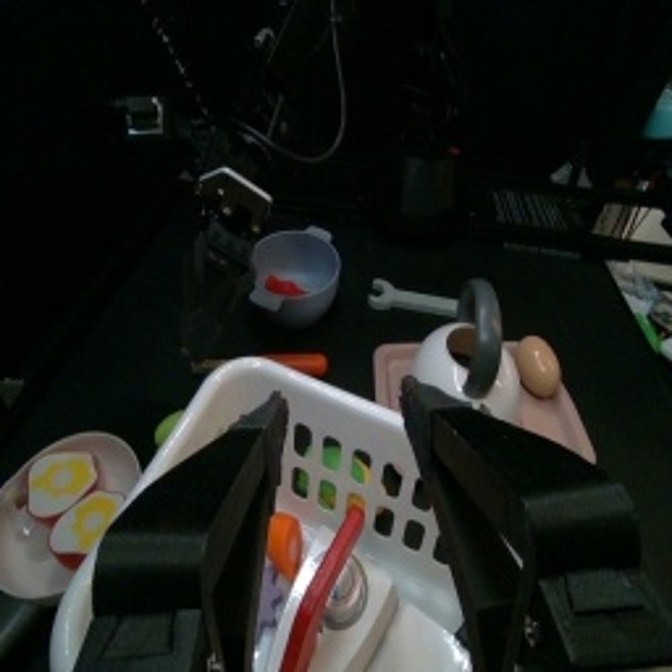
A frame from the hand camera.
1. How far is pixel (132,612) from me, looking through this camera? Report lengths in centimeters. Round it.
~7 cm
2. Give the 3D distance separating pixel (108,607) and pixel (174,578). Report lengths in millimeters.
~12 mm
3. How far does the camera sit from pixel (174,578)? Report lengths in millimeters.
~69 mm
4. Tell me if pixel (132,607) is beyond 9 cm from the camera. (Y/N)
N
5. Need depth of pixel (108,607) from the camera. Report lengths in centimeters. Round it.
~7 cm
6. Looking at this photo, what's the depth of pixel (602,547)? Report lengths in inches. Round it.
~3 in
